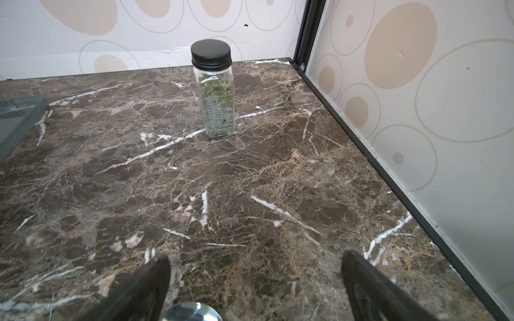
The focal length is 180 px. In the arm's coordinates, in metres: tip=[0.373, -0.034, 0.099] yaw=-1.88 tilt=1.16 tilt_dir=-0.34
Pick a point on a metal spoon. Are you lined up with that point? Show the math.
Metal spoon: pixel (186, 311)
Where the gripper would land, going straight down: (249, 285)
Offset right in the image: about -0.049 m
Offset up in the image: about -0.018 m
Image right, in the arm's axes = (cos(yaw), sin(yaw)) = (cos(-1.88), sin(-1.88)) = (-0.304, -0.953)
Image up, in the arm's axes = (-sin(yaw), cos(yaw)) = (0.953, -0.304)
Move = offset right * image right + offset up * image up = -0.049 * (-0.304, -0.953) + (-0.018) * (0.953, -0.304) = (-0.002, 0.052) m
Goal = tip + move = (0.373, -0.034) + (-0.002, 0.052) = (0.371, 0.018) m
Distance to move = sqrt((-0.002)^2 + 0.052^2) = 0.052 m
Lined up (within 0.02 m)? 0.052 >= 0.02, so no
